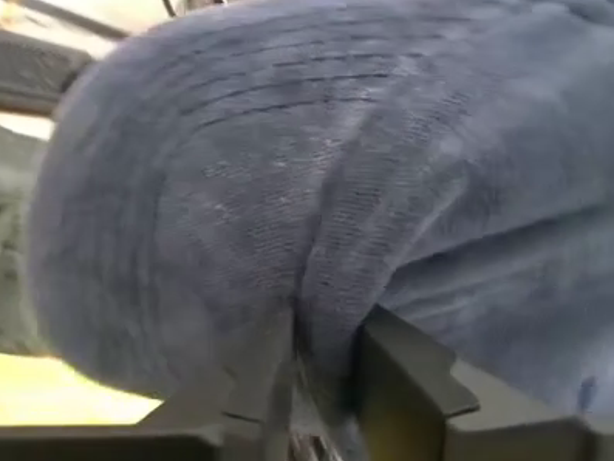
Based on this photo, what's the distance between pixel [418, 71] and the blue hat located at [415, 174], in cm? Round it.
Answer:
~2 centimeters
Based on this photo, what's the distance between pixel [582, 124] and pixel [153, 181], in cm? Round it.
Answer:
~9 centimeters
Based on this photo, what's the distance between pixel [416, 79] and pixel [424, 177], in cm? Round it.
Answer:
~2 centimeters
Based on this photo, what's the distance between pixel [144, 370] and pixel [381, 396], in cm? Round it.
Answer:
~6 centimeters
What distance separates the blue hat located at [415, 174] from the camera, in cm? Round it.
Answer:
9 centimeters, roughly.
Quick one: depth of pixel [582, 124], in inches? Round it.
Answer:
Its depth is about 4 inches.
